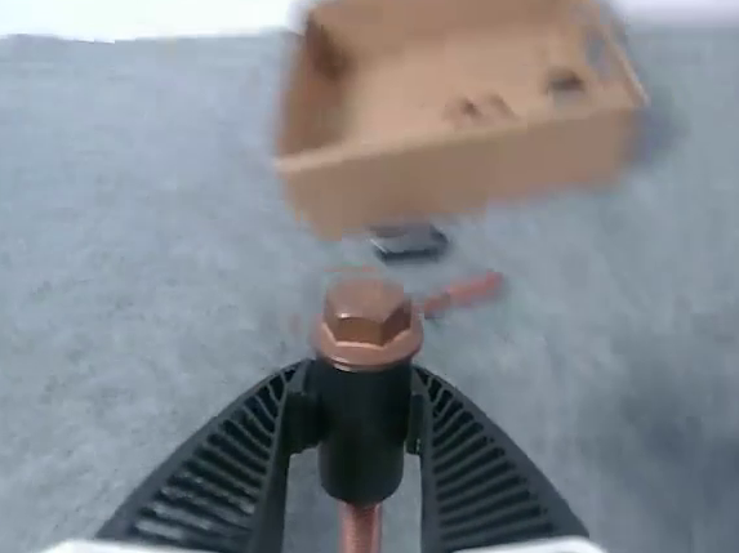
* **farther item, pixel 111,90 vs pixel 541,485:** pixel 111,90
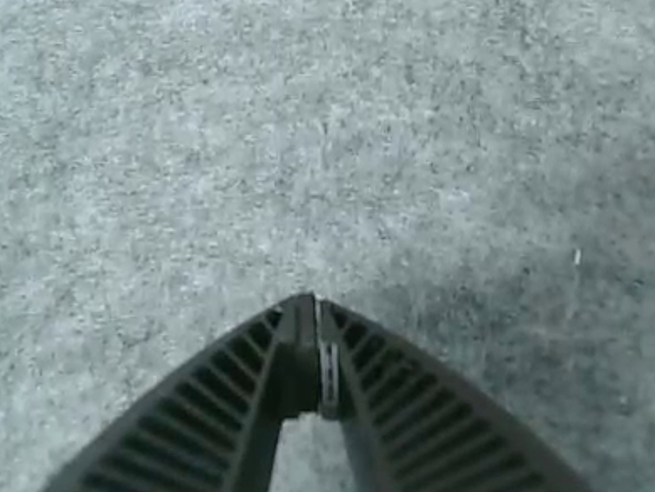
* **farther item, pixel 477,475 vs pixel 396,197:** pixel 396,197
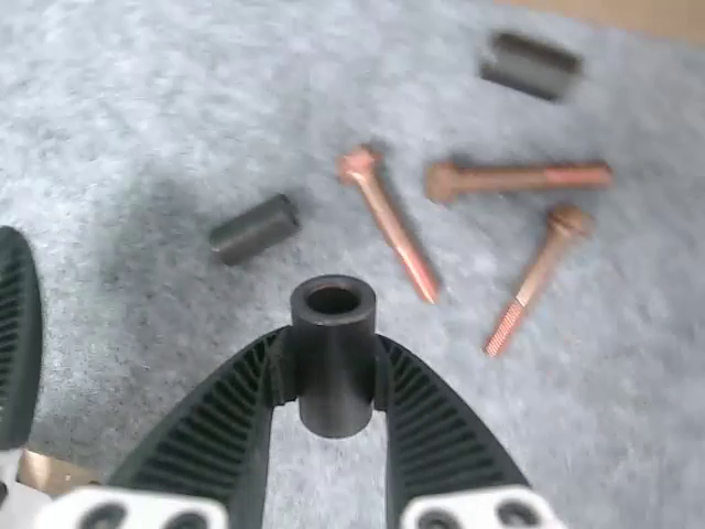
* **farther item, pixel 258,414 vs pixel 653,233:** pixel 653,233
